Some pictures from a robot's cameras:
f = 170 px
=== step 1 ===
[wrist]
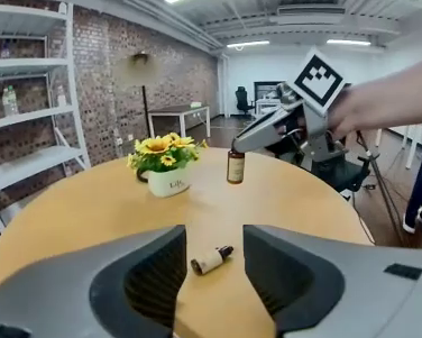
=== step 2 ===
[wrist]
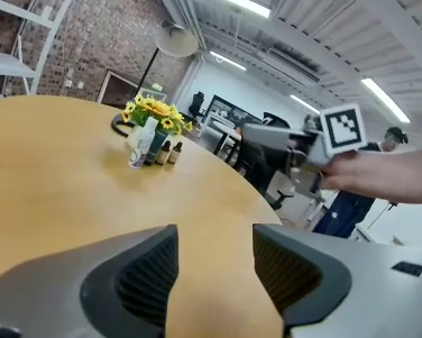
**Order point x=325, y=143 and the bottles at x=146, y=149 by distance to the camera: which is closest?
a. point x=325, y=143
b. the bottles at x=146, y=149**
a

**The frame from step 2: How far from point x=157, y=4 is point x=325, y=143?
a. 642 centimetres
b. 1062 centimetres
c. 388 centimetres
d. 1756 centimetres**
c

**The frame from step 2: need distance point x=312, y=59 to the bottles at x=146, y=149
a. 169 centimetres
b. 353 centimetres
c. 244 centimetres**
b

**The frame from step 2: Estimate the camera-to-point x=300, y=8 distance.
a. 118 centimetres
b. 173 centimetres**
b

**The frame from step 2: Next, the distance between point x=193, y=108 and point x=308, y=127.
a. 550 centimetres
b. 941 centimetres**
a

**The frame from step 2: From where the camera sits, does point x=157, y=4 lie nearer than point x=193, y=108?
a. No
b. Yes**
b

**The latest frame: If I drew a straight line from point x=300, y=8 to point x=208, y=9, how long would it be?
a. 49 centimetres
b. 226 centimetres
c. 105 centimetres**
b

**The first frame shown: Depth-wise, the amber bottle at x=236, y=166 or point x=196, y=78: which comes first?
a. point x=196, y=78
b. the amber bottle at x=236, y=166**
b

